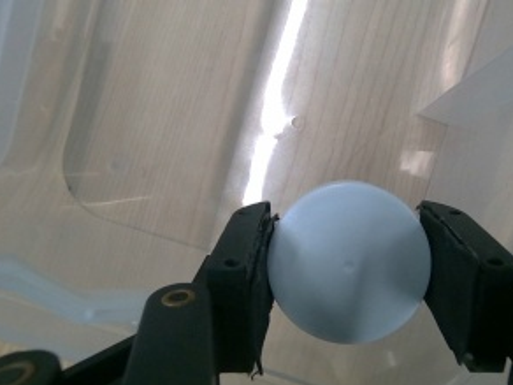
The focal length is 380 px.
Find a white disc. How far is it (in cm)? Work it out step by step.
Pixel: (348, 259)
Endpoints: (269, 261), (429, 261)
Apparent size = 429 - 269 = 160 px
Real size ≈ 3.6 cm
Distance from the camera = focal length × real size / apparent size = 380 × 3.6 / 160 = 8.6 cm
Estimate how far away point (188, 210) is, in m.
0.187
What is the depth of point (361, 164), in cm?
18.2
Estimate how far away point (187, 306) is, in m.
0.067
